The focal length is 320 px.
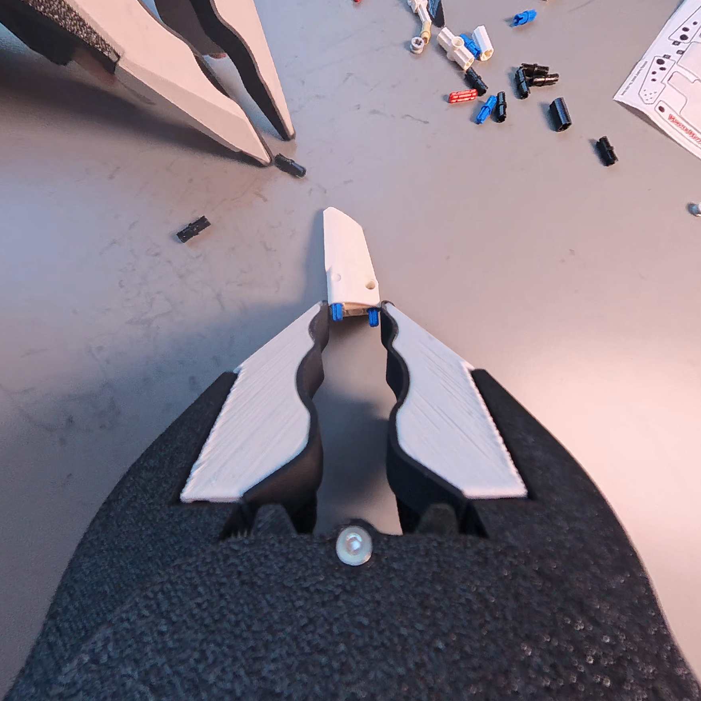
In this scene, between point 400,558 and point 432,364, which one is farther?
point 432,364

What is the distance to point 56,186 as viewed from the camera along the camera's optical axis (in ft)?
0.514

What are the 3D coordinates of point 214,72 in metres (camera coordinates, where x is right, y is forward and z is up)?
(-0.071, 0.166, 0.147)

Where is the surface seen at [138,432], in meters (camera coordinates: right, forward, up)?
(-0.092, 0.144, -0.035)

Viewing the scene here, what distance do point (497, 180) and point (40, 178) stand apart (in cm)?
23.2

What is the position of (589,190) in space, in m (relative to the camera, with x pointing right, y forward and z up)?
(0.134, 0.174, 0.090)

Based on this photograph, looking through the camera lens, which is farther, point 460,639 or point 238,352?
point 238,352

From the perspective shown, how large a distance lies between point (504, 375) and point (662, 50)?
0.768 ft

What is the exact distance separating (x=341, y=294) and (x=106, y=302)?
0.358 feet

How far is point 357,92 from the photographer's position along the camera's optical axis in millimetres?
174

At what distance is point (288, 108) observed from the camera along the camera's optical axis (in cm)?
17.0

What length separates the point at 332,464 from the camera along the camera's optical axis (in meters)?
0.147

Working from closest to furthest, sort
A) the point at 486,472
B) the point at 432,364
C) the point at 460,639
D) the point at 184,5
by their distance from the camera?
the point at 460,639 → the point at 486,472 → the point at 432,364 → the point at 184,5

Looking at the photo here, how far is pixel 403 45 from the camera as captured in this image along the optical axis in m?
0.180

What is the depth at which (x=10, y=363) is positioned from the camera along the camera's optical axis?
5.69 inches

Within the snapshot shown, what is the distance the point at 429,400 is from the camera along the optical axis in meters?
0.085

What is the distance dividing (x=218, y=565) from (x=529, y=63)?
0.275 m

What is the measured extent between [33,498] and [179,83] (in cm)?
17.7

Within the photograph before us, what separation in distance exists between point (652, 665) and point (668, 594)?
16.1 cm

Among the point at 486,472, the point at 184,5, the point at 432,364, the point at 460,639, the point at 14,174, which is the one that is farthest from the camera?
the point at 14,174

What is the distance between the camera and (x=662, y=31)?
192 mm

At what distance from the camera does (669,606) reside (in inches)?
5.73

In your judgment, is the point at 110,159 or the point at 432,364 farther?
the point at 110,159
